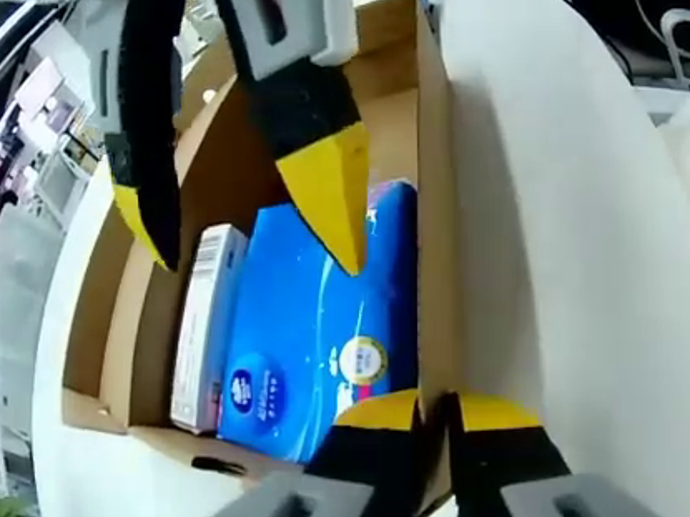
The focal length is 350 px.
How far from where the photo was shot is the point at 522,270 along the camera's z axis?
0.17 metres

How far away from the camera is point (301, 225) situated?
182mm

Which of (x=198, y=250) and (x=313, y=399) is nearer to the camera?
(x=313, y=399)

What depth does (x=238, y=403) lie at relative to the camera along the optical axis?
0.16 metres

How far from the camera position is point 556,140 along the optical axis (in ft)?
0.64

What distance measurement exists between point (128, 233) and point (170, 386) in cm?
19.7

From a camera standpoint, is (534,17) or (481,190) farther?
(534,17)

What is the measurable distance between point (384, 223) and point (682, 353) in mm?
168

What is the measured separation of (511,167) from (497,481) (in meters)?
0.20

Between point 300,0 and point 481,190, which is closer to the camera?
point 300,0

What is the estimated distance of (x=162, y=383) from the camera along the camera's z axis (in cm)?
17.2

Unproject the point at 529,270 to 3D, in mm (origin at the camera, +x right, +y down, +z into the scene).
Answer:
(100, 7, 173)

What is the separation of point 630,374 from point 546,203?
11.2 cm

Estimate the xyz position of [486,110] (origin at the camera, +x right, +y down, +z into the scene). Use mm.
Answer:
(104, -113, 235)

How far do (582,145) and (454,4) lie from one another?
284mm

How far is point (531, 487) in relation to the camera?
53 mm

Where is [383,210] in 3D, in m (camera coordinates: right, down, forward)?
(0.018, -0.022, 0.162)

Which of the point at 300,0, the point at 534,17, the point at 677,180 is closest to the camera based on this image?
the point at 300,0

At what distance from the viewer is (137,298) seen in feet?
0.63

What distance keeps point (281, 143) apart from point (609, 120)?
226mm

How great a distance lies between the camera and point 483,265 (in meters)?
0.19

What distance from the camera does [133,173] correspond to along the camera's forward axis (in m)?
0.12

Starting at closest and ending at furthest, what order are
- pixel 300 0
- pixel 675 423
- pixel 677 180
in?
pixel 300 0 < pixel 675 423 < pixel 677 180
